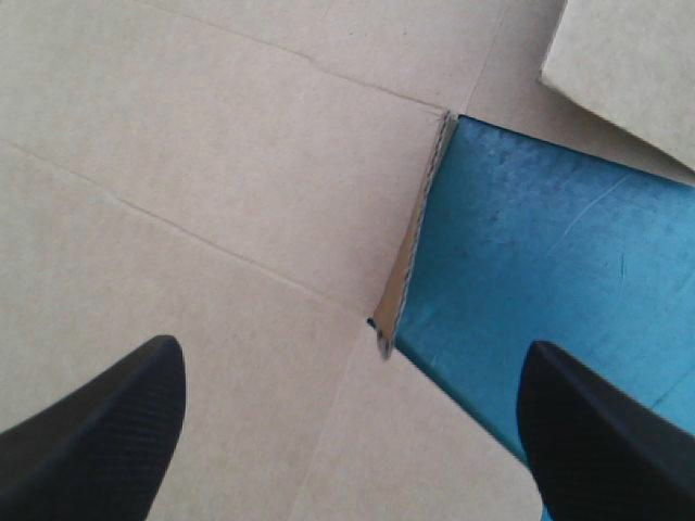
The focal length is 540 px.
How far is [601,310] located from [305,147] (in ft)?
0.492

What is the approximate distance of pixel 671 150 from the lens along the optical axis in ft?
0.708

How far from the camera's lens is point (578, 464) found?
3.75 inches

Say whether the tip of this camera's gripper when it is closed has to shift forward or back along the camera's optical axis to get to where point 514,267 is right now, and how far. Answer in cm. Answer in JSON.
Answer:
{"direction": "forward", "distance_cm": 11.1}

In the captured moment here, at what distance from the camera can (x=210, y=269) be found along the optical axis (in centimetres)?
27.6

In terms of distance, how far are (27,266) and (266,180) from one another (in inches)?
6.14

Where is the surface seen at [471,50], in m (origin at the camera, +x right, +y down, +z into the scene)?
(0.056, -0.082, 0.238)

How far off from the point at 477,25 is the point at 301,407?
195 mm

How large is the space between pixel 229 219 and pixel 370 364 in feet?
0.329

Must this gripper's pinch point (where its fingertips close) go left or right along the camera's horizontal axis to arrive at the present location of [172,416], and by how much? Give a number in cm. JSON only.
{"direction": "left", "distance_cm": 3.8}

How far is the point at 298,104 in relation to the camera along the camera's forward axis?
262 millimetres

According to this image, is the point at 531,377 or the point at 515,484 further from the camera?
the point at 515,484

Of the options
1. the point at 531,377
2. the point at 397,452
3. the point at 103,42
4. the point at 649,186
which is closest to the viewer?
the point at 531,377

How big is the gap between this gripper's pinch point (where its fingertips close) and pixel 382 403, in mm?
137

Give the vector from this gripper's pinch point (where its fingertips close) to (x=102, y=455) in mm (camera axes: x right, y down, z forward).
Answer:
(-40, 3, -37)

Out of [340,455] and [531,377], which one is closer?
[531,377]

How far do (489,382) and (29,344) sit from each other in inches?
10.02

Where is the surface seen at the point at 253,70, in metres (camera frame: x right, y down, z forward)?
(-0.046, -0.082, 0.269)

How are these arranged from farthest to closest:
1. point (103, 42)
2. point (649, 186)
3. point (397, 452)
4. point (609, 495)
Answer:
1. point (103, 42)
2. point (397, 452)
3. point (649, 186)
4. point (609, 495)

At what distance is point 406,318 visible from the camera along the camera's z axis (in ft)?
0.811

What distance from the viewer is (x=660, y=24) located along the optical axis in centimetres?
21.7

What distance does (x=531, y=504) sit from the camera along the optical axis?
9.09 inches

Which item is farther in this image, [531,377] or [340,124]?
[340,124]

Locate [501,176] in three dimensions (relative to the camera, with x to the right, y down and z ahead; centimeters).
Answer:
(6.8, -2.6, 23.5)

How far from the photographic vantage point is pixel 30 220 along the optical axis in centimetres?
30.9

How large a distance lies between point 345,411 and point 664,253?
0.154 m

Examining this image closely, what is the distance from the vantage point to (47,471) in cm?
7.0
